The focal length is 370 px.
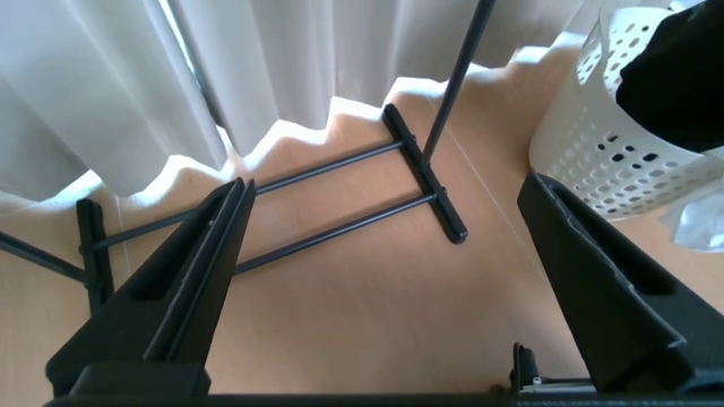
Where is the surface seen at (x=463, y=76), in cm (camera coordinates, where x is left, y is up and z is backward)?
(-18.0, 21.6, -63.3)

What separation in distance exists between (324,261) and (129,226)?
45.0 cm

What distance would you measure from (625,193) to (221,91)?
32.69 inches

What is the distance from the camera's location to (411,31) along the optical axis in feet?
2.896

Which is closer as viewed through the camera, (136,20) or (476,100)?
(136,20)

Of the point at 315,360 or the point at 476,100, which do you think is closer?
the point at 315,360

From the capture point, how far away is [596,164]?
2.422 ft

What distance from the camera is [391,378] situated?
72.2 centimetres

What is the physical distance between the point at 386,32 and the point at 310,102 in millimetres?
224

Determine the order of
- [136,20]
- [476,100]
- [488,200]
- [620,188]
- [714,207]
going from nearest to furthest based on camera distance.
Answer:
[136,20]
[714,207]
[620,188]
[488,200]
[476,100]

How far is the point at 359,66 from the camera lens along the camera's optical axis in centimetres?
87.4

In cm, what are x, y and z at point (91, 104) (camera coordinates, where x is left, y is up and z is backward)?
(46.1, 16.9, -63.5)

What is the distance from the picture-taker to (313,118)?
0.903 meters

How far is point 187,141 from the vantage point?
807 millimetres

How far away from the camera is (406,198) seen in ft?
2.957

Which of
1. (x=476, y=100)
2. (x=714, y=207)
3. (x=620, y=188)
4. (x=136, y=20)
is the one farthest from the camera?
(x=476, y=100)

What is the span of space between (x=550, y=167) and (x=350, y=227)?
491mm

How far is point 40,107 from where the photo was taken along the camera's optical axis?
57.2 centimetres

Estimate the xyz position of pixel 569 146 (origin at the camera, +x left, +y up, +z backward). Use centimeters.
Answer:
(-44.7, 11.8, -77.8)

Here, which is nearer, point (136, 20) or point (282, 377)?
point (136, 20)

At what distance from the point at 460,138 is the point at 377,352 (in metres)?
0.587

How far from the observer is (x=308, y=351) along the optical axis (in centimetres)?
73.8

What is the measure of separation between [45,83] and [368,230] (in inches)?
24.88
